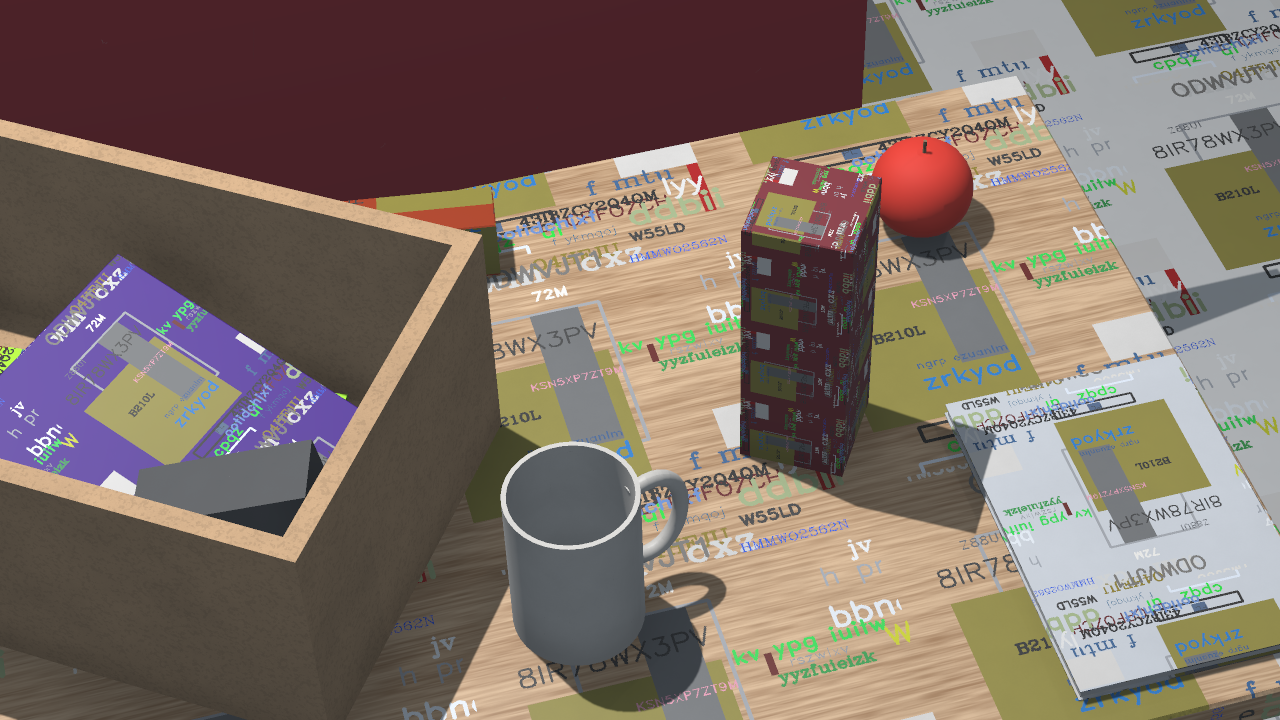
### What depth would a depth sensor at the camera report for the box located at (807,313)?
1.49 meters

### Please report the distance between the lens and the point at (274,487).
1.43 meters

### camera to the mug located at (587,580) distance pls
1.44 meters

